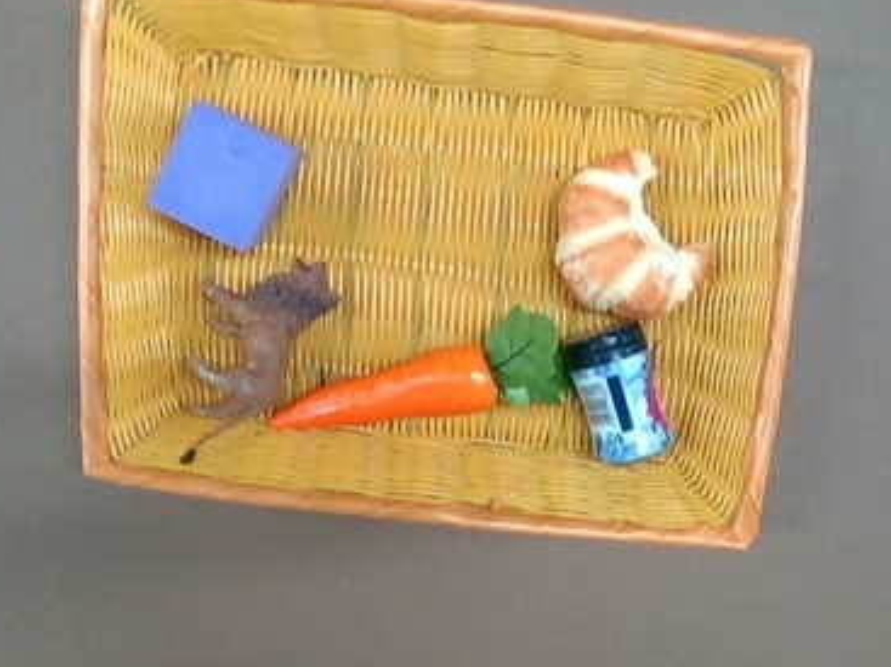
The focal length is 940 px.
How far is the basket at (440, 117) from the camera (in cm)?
51.7
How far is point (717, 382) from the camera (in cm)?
57.1
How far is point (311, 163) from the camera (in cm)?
56.7
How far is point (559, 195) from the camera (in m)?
0.573
